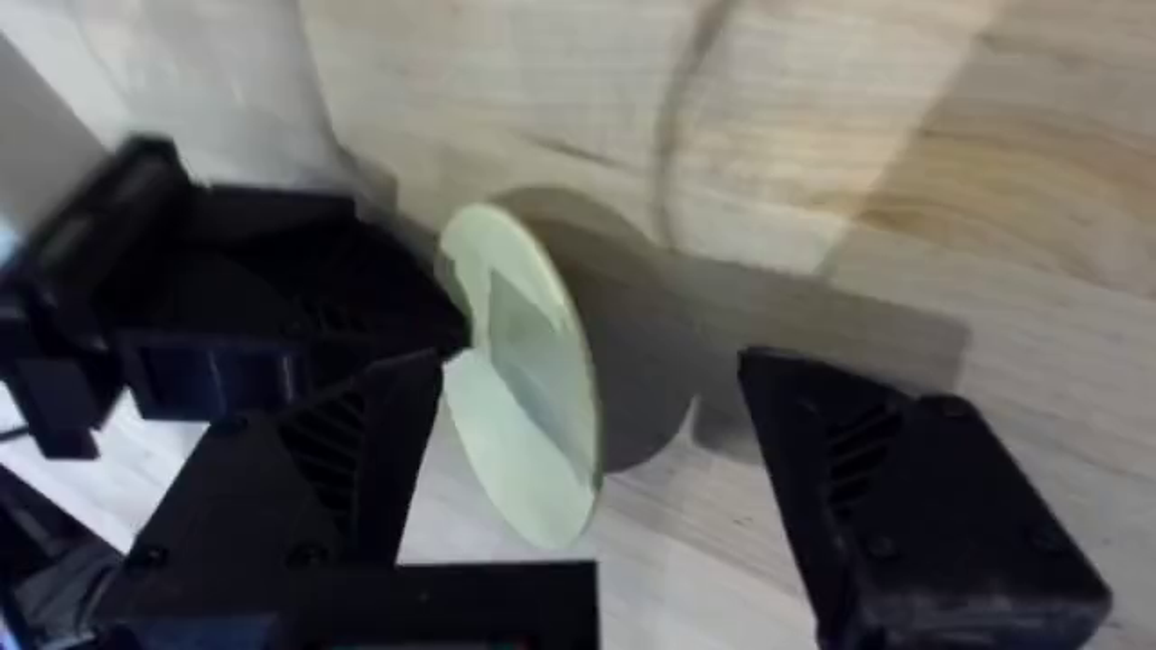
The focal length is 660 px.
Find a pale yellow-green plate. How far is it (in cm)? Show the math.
Position in the image: (519, 380)
Edges: (489, 204), (546, 546)
Size in the image = sqrt((546 - 489)^2 + (546 - 204)^2) = 347 px
Physical size ≈ 11.3 cm
Distance from the camera = focal length * physical size / size in the image = 660 * 11.3 / 347 = 21.5 cm
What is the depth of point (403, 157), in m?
0.245
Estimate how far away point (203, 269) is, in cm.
20.7
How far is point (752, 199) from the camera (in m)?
0.187
